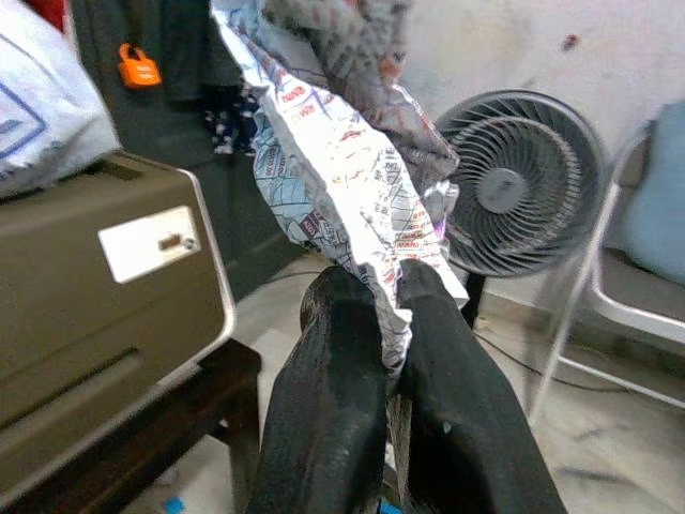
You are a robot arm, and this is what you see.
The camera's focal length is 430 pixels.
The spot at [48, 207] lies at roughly 0.368 m from the camera.
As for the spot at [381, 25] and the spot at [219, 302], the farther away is the spot at [219, 302].
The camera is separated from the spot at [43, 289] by 0.346 m.
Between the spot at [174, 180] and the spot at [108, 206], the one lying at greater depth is the spot at [174, 180].
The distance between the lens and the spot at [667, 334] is 0.857 m.
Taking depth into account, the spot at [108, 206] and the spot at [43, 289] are 0.087 m apart.
